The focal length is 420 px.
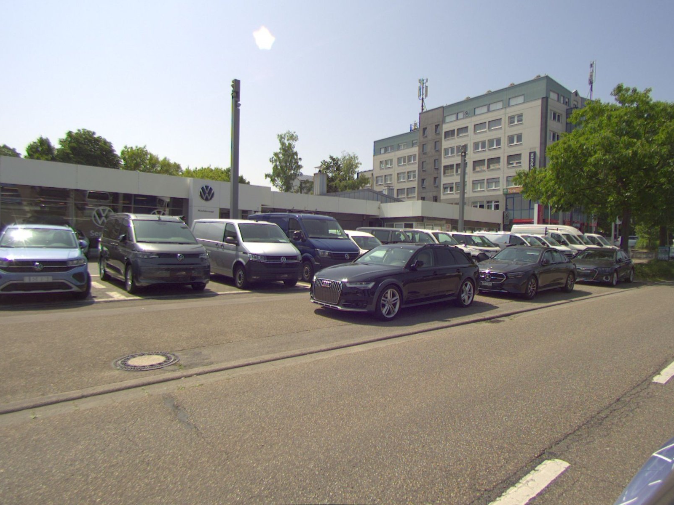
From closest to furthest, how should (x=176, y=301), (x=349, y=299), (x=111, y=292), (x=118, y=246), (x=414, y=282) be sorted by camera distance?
(x=349, y=299) → (x=414, y=282) → (x=176, y=301) → (x=111, y=292) → (x=118, y=246)

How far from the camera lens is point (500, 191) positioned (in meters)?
64.0

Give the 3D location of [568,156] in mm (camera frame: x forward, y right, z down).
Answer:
(19520, 10732, -4305)

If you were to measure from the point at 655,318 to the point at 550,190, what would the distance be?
1348 cm

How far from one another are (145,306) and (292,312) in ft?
9.87

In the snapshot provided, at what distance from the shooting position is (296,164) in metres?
72.6

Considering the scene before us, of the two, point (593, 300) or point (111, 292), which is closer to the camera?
point (111, 292)

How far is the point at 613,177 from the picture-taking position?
2118 centimetres

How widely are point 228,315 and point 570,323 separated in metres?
6.78

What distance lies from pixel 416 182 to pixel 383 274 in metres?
72.0

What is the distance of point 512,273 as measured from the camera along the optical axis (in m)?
11.8

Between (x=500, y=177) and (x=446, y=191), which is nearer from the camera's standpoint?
(x=500, y=177)

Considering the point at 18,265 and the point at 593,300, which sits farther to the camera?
the point at 593,300

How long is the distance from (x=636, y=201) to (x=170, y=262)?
971 inches

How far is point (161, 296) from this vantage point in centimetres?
975

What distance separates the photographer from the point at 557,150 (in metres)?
20.1

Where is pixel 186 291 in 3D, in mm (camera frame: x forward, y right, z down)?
(10820, -3923, 965)

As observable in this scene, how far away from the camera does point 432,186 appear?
7462cm

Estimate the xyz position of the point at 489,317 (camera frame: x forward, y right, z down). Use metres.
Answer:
(9.09, 3.29, 1.35)

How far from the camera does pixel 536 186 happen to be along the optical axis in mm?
24990

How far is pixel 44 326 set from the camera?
21.7 ft

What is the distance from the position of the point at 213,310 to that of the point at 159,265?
227 cm

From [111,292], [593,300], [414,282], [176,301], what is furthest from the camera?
[593,300]
